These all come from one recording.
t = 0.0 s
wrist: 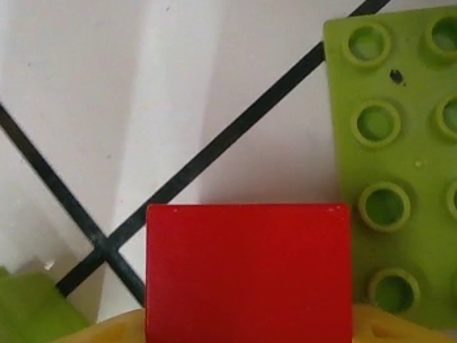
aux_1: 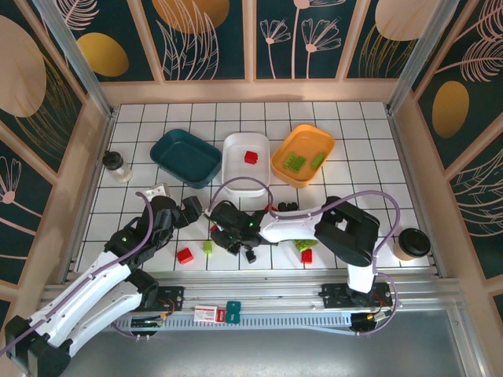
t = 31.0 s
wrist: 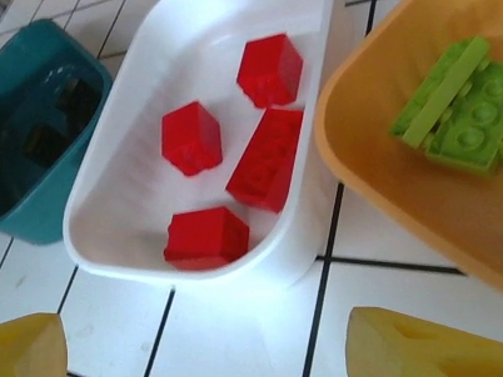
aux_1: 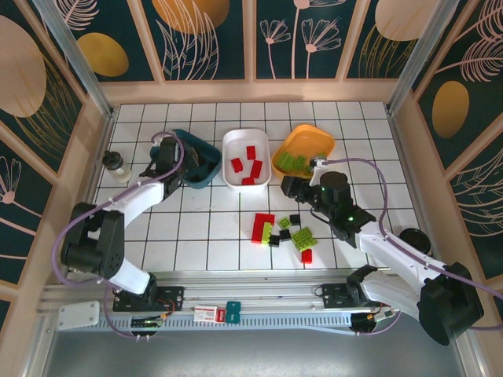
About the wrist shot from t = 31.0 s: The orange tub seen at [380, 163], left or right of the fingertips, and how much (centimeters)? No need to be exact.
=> right by 10cm
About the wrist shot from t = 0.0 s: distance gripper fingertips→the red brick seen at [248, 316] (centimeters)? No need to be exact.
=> 2cm
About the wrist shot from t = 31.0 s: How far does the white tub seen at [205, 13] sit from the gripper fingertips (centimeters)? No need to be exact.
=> 34cm
